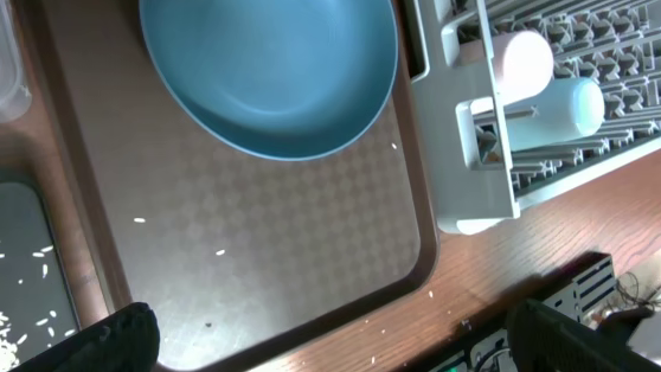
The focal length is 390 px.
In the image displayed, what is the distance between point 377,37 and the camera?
0.34m

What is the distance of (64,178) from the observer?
0.27 meters

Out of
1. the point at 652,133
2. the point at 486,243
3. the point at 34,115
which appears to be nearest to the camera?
the point at 34,115

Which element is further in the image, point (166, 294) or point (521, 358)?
point (166, 294)

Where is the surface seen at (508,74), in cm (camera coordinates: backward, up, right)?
(-32.4, 9.5, 15.1)

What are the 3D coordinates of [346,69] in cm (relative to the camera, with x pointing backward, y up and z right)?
(-34.9, 10.6, 1.5)

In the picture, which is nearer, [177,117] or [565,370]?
[565,370]

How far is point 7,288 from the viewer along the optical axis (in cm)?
25.1

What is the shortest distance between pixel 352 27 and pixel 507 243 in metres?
0.32

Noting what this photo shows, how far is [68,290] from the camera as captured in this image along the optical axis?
26.6 centimetres

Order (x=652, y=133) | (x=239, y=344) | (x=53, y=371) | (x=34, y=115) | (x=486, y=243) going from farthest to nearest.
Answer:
1. (x=652, y=133)
2. (x=486, y=243)
3. (x=239, y=344)
4. (x=34, y=115)
5. (x=53, y=371)

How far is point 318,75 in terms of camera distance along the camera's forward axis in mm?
347

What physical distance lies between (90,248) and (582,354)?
297mm

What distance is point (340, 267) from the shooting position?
36.5cm

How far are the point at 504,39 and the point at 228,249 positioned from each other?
294mm

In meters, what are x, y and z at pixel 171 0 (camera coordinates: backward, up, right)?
(-0.281, 0.137, -0.117)

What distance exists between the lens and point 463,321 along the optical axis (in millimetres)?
443

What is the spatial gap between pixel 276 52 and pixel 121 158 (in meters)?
0.15

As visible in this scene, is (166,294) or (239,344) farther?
(239,344)

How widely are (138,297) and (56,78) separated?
16.6 cm

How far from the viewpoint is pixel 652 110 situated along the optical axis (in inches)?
22.96

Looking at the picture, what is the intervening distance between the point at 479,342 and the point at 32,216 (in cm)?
43.0

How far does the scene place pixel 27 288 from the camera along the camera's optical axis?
0.26 m
